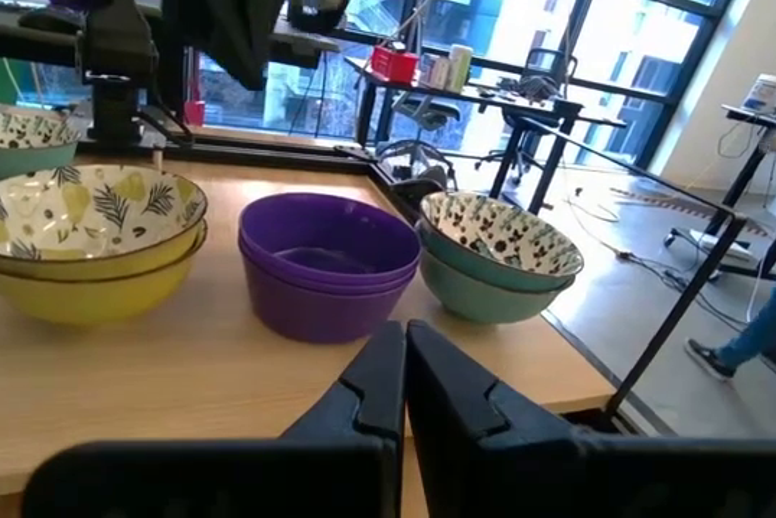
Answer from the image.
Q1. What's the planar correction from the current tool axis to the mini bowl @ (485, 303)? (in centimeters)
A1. right: 7.0, then down: 8.1

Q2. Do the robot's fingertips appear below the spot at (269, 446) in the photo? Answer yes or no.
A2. no

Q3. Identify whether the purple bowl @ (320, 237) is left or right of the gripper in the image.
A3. left

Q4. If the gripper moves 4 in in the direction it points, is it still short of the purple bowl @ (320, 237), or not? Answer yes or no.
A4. yes

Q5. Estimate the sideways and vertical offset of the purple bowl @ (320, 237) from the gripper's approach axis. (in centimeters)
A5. left: 4.4, then down: 5.4

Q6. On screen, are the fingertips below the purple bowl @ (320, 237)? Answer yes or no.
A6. yes

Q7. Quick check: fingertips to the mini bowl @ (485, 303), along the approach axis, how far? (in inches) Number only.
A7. 7.3

